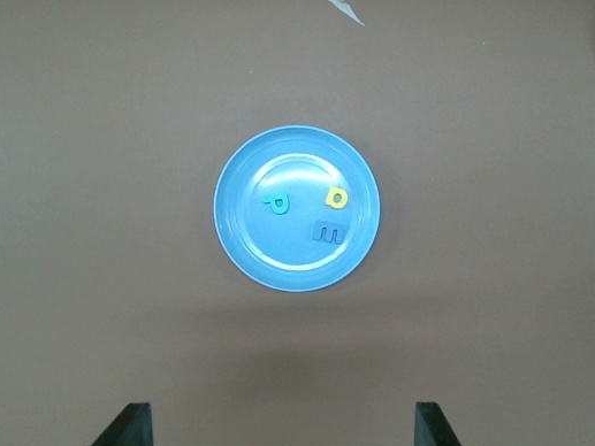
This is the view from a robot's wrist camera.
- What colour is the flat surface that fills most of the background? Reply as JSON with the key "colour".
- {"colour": "greyish brown"}
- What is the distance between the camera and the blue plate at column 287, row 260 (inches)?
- 22 inches.
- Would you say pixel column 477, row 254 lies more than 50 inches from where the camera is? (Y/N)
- N.
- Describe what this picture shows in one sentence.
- A round blue plate holding three small letter-shaped pieces sits on a plain surface, with the tips of two dark gripper fingers visible at the bottom edge.
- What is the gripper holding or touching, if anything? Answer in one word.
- Nothing
